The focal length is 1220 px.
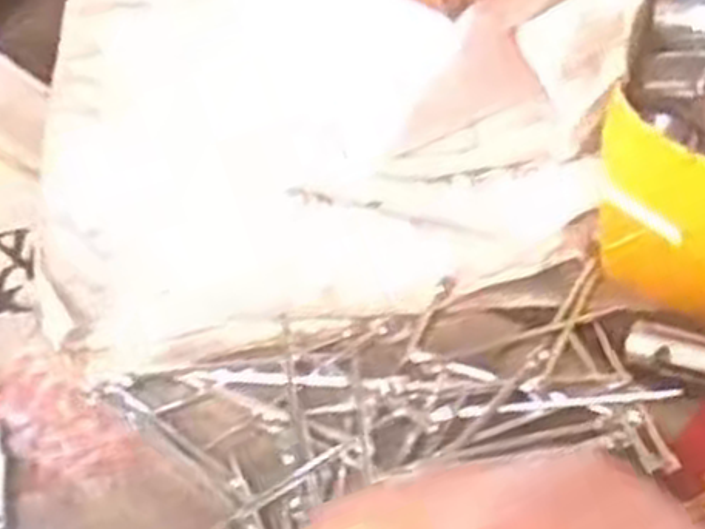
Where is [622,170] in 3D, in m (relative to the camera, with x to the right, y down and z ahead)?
(0.097, -0.034, 0.432)

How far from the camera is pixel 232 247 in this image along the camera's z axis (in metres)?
0.521

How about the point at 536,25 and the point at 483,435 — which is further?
the point at 536,25

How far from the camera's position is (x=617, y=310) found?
46.9 cm

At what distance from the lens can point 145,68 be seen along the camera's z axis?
24.27 inches

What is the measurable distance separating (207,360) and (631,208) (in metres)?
0.173

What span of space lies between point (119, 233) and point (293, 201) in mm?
75

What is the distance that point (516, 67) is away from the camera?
1.703ft

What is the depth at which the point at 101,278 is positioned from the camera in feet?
1.694

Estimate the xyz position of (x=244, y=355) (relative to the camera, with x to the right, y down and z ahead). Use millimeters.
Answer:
(-41, 35, 476)

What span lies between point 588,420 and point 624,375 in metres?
0.024

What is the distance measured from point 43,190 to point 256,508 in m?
0.209

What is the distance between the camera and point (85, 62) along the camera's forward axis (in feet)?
2.071

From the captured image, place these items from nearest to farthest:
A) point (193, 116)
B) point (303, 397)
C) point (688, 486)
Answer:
1. point (688, 486)
2. point (303, 397)
3. point (193, 116)

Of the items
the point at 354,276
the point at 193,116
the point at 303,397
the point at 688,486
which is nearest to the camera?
the point at 688,486

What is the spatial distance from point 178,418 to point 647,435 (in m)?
0.173

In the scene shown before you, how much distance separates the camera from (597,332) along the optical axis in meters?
0.462

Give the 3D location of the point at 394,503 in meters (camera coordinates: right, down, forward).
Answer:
(0.011, 0.062, 0.312)

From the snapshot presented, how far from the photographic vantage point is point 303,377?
0.462 meters

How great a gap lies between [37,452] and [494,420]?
0.167 m

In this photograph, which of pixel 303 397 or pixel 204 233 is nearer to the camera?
pixel 303 397

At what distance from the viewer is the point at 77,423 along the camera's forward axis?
0.467 m

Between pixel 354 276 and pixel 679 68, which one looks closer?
pixel 679 68
